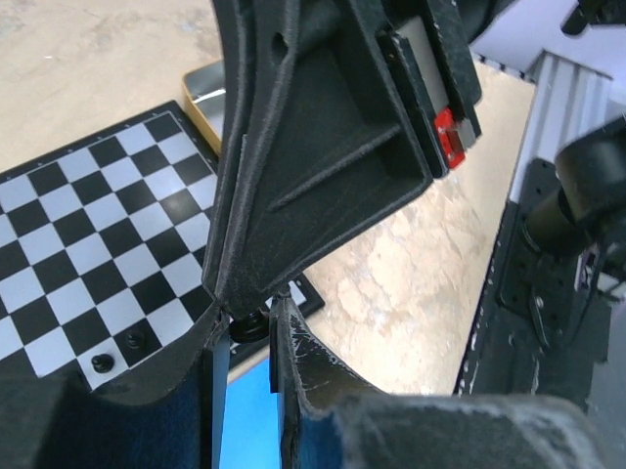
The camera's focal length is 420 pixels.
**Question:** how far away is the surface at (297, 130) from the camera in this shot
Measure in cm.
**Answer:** 13.0

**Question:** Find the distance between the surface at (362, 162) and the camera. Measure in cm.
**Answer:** 14.3

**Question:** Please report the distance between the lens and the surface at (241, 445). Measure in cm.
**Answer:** 32.8

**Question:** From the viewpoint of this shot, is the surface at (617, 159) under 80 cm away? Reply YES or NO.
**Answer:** YES

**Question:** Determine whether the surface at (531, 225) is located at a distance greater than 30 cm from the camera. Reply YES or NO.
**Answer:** YES

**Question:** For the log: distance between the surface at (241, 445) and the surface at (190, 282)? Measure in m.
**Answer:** 0.142

